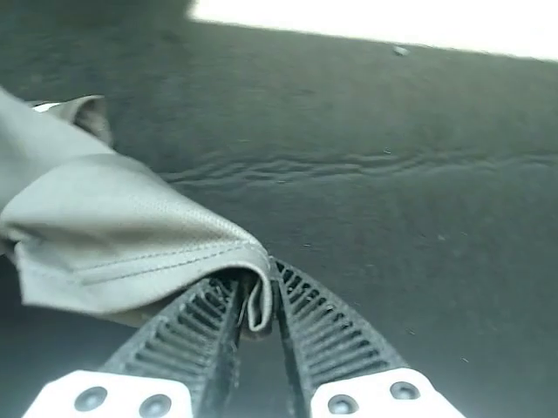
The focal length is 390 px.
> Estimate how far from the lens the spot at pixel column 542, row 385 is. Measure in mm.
343mm
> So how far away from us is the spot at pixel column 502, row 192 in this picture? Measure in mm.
347mm
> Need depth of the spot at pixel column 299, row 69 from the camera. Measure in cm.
30.5cm
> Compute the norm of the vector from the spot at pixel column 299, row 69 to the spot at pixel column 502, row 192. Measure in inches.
8.2in
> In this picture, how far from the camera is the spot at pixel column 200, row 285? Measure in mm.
115mm
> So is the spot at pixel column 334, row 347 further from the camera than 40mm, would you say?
yes
